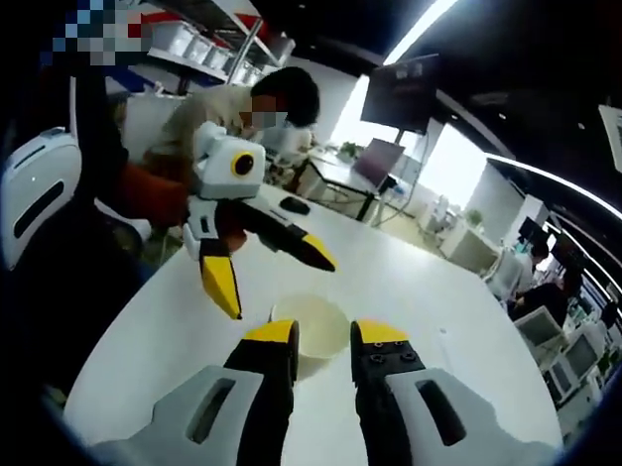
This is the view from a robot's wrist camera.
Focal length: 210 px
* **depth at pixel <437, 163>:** 4.37 meters
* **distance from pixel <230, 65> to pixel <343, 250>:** 2.14 meters
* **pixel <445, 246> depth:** 3.45 meters
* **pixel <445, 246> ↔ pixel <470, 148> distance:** 3.04 meters
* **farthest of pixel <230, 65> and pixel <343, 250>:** Pixel <230, 65>
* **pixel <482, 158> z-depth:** 4.05 meters
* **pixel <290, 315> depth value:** 0.17 meters
